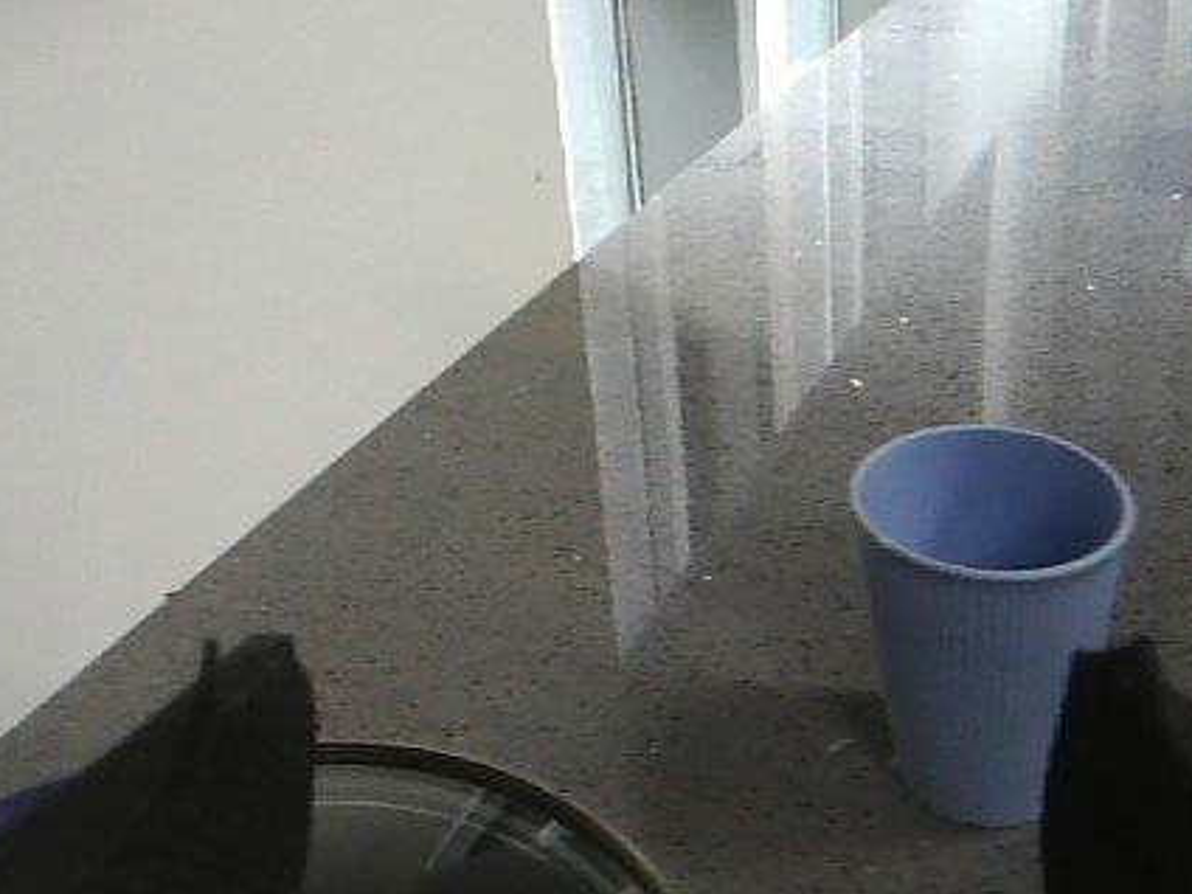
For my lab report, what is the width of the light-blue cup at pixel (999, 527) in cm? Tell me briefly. Just about 6.9 cm.
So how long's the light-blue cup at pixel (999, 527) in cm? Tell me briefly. Approximately 12.7 cm.
